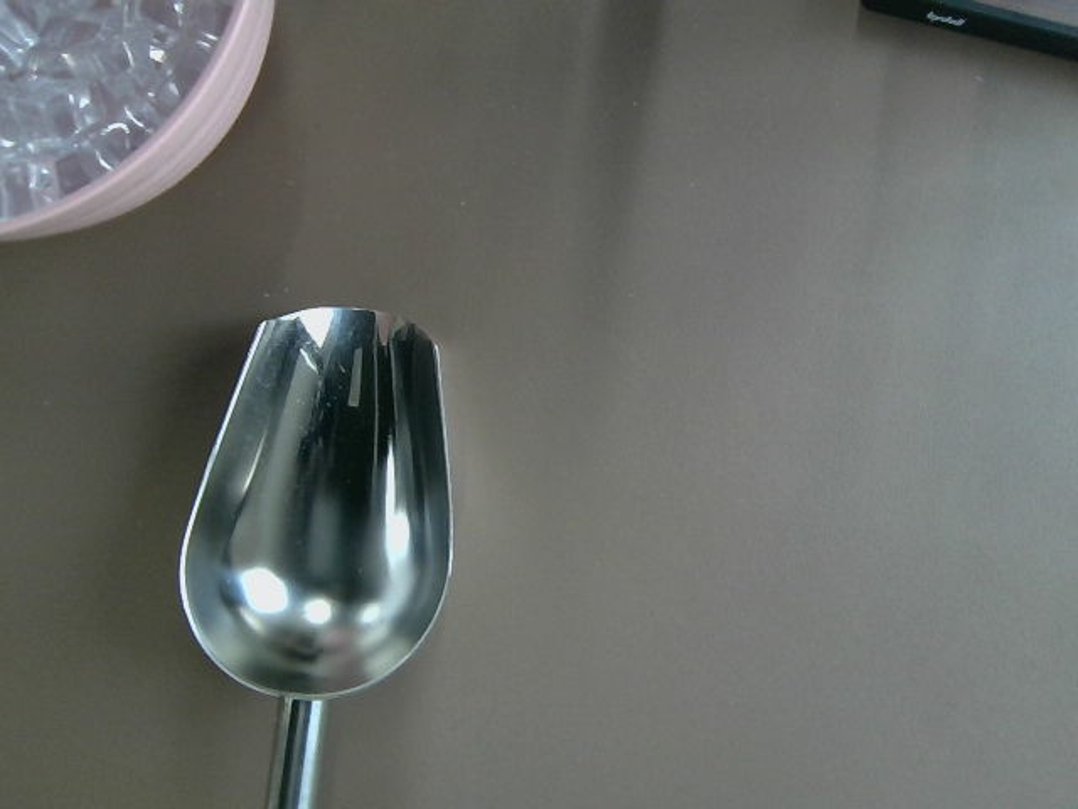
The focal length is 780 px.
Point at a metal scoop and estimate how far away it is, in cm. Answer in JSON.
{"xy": [315, 560], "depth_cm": 29.9}
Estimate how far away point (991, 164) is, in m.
0.332
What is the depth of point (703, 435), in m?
0.330
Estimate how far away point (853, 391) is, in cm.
33.2
